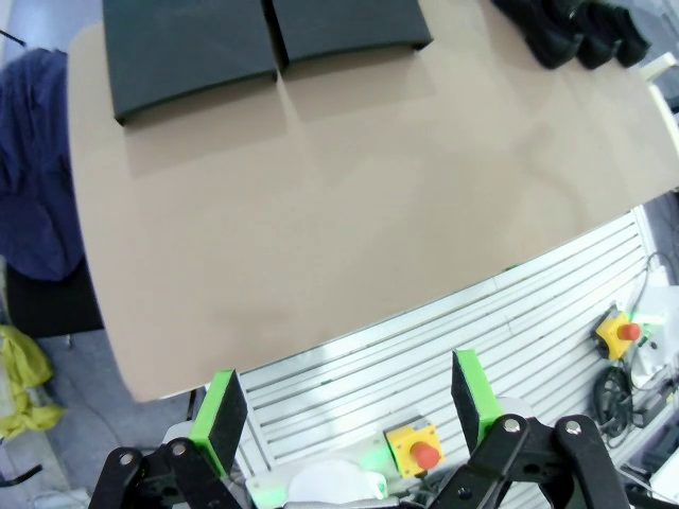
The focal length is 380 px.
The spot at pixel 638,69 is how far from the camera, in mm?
667 mm
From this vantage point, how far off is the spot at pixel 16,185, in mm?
655 mm
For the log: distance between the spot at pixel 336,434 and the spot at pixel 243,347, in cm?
25.4 cm
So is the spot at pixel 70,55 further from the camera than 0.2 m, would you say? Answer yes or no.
Yes
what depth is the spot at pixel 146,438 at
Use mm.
1213 mm
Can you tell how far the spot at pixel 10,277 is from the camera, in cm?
79.0 cm
